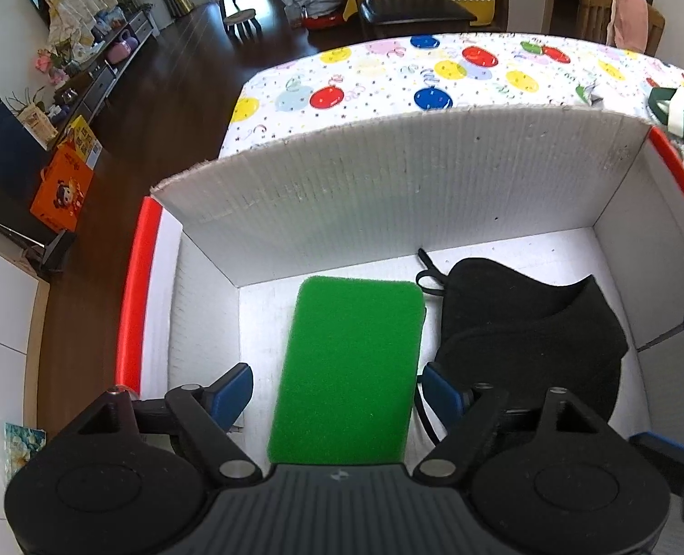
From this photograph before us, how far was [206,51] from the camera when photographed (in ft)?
6.907

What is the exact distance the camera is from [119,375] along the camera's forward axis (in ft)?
0.342

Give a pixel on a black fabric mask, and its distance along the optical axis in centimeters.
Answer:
(528, 330), 16.2 centimeters

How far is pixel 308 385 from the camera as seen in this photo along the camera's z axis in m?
0.137

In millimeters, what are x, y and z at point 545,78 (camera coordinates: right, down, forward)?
(233, -231, 290)

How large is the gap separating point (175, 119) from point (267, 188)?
6.551 feet

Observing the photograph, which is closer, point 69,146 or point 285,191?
point 285,191

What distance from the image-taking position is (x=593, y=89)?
0.209 m

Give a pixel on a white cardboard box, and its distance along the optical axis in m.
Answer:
(386, 184), 0.163 m

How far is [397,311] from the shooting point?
0.141m

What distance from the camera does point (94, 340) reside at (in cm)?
111.2

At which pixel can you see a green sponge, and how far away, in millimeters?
(348, 371), 134 millimeters

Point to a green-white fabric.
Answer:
(673, 107)

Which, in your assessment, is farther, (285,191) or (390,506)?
(285,191)

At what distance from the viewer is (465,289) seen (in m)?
0.189

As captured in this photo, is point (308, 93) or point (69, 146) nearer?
point (308, 93)

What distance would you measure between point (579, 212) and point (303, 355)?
0.662 feet

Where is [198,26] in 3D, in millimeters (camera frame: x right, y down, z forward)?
(-1459, -2604, 2564)

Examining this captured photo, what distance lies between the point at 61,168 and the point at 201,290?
2.031m

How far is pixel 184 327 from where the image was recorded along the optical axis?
0.501 feet

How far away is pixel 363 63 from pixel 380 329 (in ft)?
1.100
